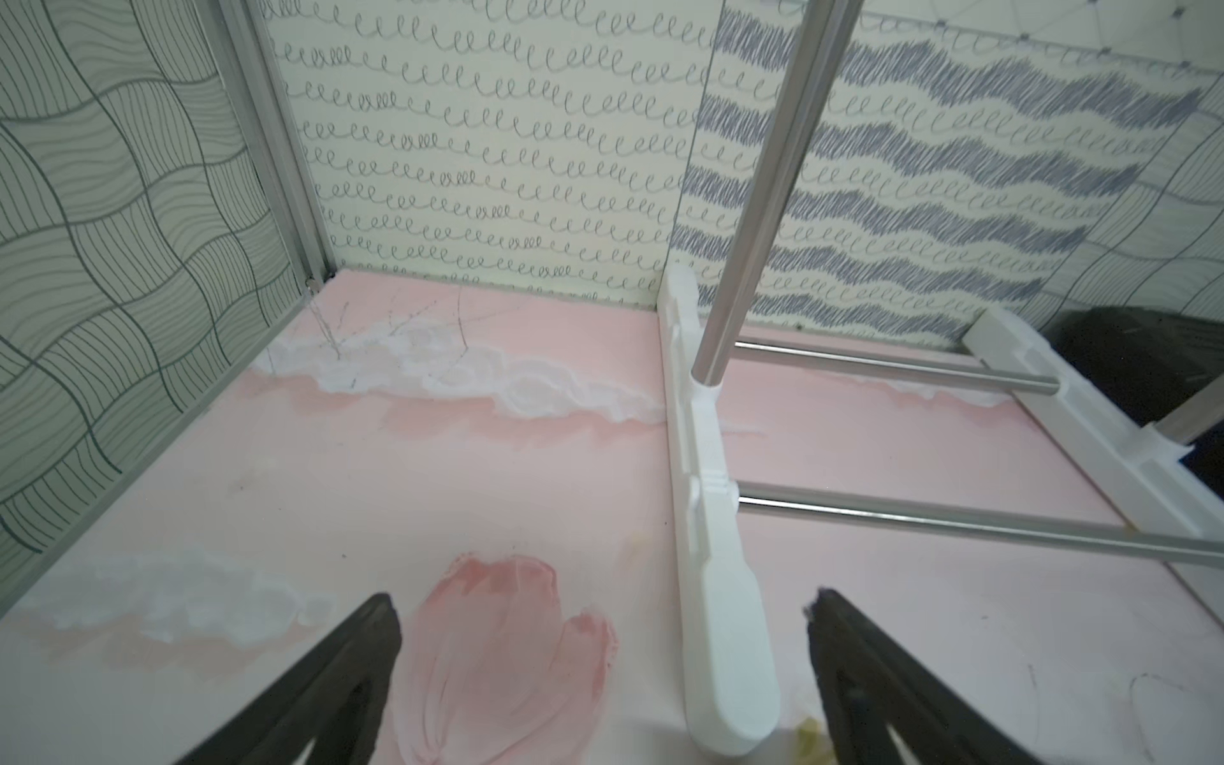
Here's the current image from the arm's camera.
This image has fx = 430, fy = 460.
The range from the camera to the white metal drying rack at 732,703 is 183 mm.
